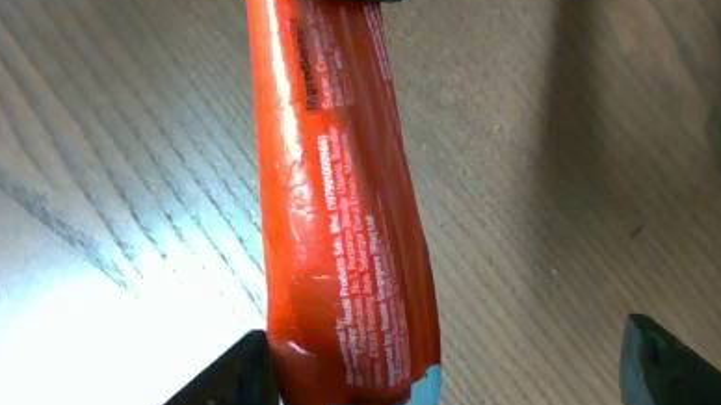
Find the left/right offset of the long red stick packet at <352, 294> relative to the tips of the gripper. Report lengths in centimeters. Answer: 1 to the left
